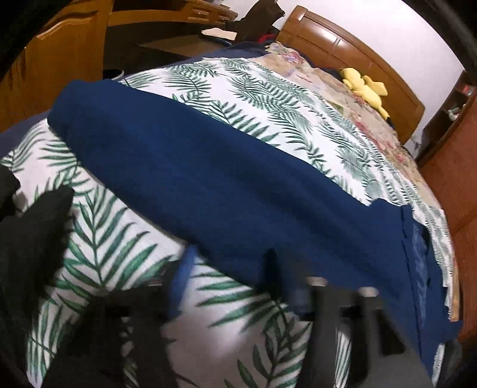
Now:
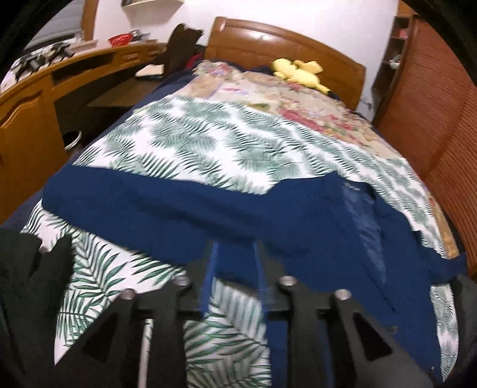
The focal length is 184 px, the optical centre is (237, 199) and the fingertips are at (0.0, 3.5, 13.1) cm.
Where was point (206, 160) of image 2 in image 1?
[307, 142]
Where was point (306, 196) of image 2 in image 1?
[392, 223]
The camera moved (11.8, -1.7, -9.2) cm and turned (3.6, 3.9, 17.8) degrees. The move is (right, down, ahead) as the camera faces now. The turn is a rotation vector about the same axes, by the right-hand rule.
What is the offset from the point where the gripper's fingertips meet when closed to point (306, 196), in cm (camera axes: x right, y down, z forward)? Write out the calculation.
In image 1: (392, 223)
Lens distortion: too large to triangulate
Estimated depth ≈ 32.3 cm
Right of the camera ≈ 12.9 cm
Down from the camera ≈ -0.6 cm
Offset = (right, down, depth) - fingertips = (12.9, -0.6, 32.3) - (0.0, 3.5, 13.1) = (12.9, -4.1, 19.2) cm
Between the fingers? no
